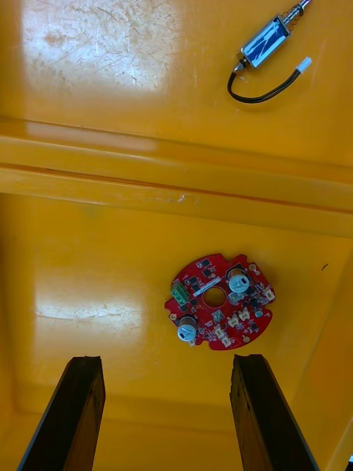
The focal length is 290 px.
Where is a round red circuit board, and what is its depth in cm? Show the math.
Position in the image: (237, 319)
Opposite edges: (192, 324), (261, 272)
Apparent span = √((261 − 192)² + (324 − 272)²) = 86 px
Physical span ≈ 7.5 cm
Depth = focal length × physical span ÷ apparent span = 290 × 7.5 ÷ 86 = 25.3 cm
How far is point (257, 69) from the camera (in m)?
0.20
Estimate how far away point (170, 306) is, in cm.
26.1
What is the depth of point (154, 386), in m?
0.30
